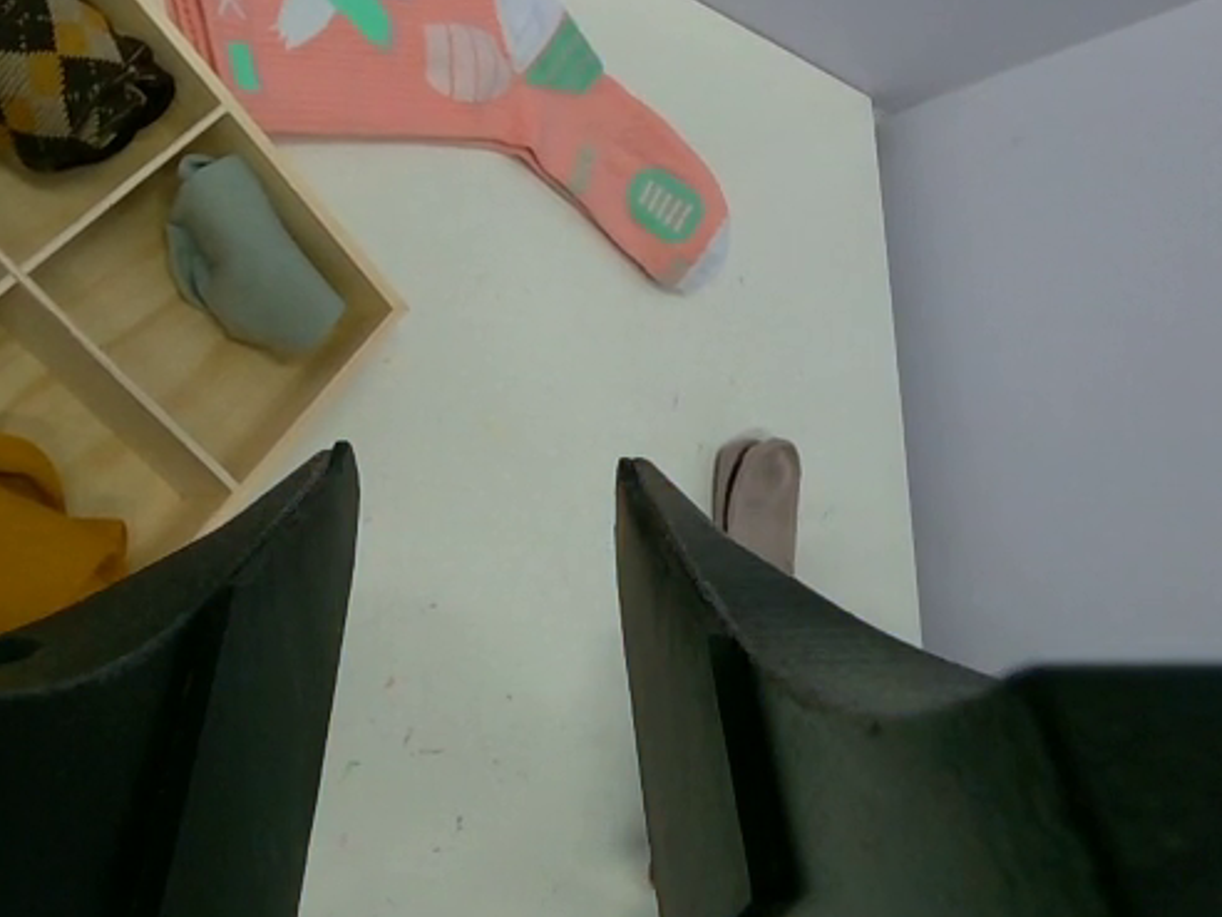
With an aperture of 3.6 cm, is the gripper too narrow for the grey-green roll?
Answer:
Yes
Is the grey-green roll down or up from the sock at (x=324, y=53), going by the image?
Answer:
Down
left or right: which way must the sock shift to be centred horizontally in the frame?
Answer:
Right
